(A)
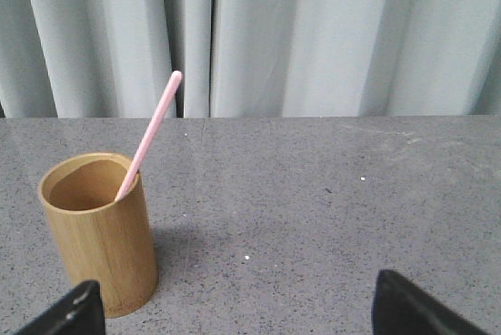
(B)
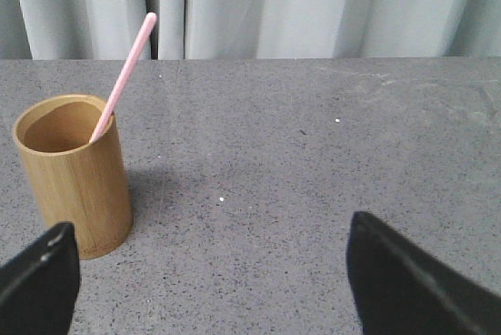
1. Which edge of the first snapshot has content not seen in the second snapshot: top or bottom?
top
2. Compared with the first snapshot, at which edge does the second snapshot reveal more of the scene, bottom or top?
bottom
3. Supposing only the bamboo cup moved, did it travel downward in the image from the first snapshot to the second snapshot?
no
